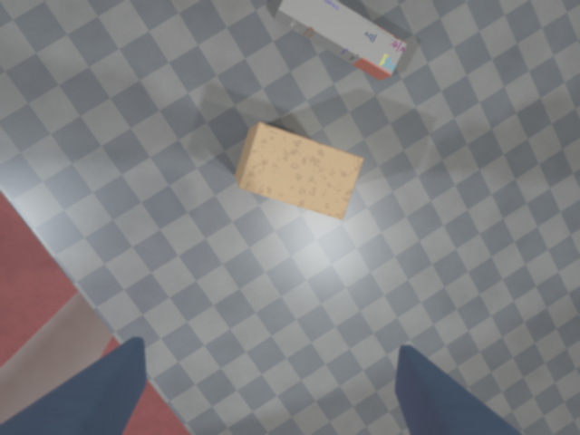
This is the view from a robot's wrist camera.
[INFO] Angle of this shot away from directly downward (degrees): 13 degrees
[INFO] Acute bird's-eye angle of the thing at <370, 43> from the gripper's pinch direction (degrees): 25 degrees
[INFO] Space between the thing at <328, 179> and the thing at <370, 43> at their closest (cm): 6.9 centimetres
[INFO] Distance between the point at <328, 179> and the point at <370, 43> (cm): 12.6 centimetres
